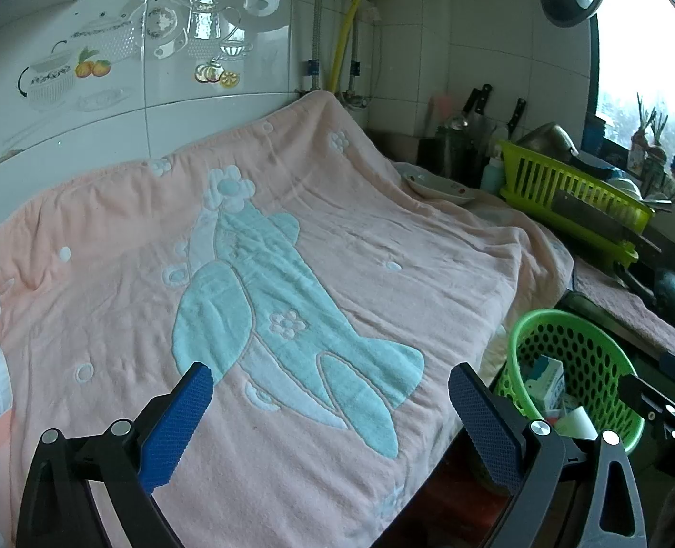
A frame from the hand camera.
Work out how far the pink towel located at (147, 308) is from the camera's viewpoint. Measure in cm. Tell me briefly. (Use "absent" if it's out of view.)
28.5 cm, roughly.
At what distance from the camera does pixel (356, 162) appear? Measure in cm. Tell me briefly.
Maybe 58.0 cm.
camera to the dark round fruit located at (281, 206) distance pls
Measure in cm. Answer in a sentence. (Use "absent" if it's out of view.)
absent
